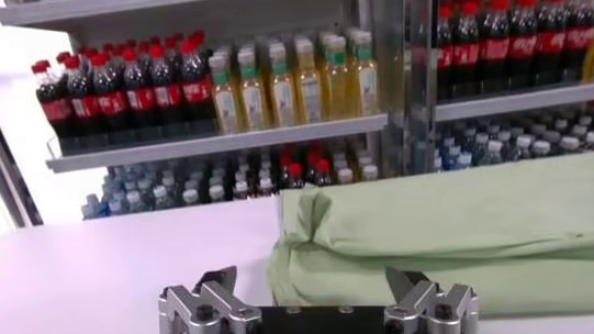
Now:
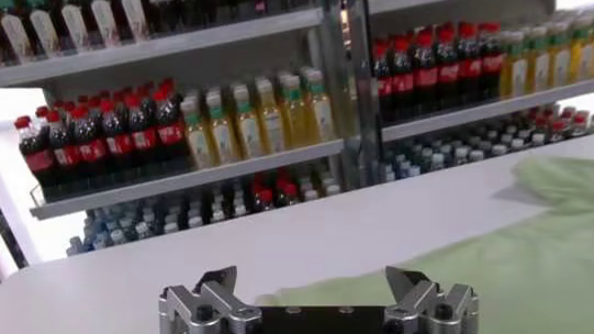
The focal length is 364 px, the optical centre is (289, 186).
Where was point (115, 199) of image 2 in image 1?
[134, 158]
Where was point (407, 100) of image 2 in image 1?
[469, 75]
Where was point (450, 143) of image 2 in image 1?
[510, 130]
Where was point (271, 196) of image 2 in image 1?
[300, 171]
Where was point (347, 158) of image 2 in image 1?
[389, 137]
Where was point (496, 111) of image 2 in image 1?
[572, 97]
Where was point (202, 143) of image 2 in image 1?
[230, 105]
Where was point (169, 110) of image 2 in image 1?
[196, 65]
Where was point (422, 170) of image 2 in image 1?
[474, 158]
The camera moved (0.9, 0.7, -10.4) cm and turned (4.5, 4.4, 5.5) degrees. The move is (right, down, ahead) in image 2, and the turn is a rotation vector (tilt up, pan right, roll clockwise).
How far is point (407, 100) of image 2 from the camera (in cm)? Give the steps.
Same point in image 1: (469, 75)
Lens distortion: small
Without the rotation = (469, 75) rotated by (-4.5, -4.4, -5.5) degrees = (423, 94)
Parallax in x = 423 - 407 = 16 px
Pixels from centre = 423 - 289 = 134 px
Depth = (focal length · move right - pixels from centre · move ahead) / parallax = (364 · 0.9 - 134 · (-10.4)) / 16 = (327.6 - (-1393.6)) / 16 = 1721.2 / 16 = 107.6 cm
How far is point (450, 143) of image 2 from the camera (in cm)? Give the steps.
Same point in image 1: (510, 130)
Lens distortion: small
Without the rotation = (510, 130) rotated by (-4.5, -4.4, -5.5) degrees = (467, 142)
Parallax in x = 467 - 450 = 17 px
Pixels from centre = 467 - 289 = 178 px
Depth = (focal length · move right - pixels from centre · move ahead) / parallax = (364 · 0.9 - 178 · (-10.4)) / 17 = (327.6 - (-1851.2)) / 17 = 2178.8 / 17 = 128.2 cm
